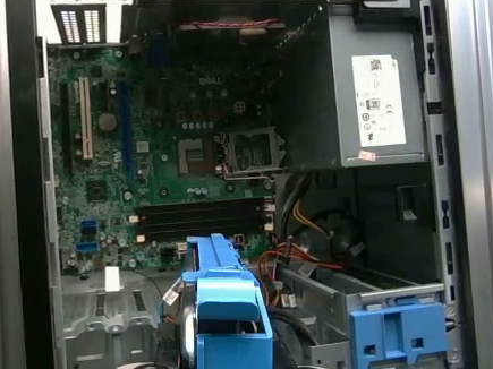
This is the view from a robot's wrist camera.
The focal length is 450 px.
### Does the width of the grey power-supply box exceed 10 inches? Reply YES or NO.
NO

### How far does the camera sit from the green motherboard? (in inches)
19.3 inches

